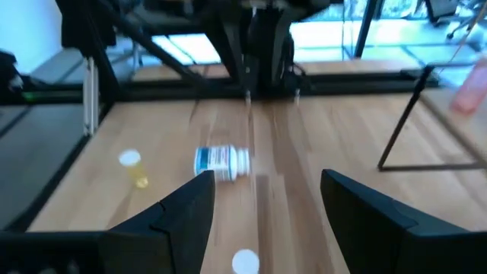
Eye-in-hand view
is the white bottle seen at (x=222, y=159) on the left or right of the robot's hand in this shot?
(A) right (B) left
B

quick one: in the image, would the white cap seen at (x=246, y=258) go down or up to get to the white bottle?
(A) up (B) down
A

Based on the image, should the gripper go left or right to approach the white cap seen at (x=246, y=258)?
(A) right (B) left
B

To reach the white cap seen at (x=246, y=258), which is stationary, would the white bottle move closer to the camera or farther from the camera?
(A) closer (B) farther
A

